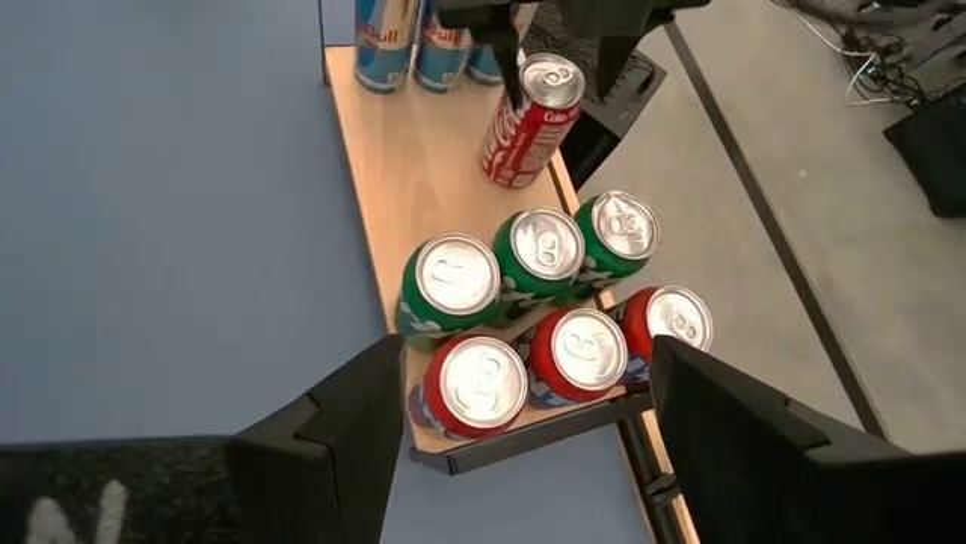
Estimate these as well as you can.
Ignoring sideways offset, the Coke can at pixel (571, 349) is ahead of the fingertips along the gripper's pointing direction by 0.19 m.
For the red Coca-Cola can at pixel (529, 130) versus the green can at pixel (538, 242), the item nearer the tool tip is the green can.
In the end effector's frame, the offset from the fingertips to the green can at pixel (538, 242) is 0.02 m right, 0.04 m down and 0.23 m forward.
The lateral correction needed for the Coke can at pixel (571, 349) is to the right.
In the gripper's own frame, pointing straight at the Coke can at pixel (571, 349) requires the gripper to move down.
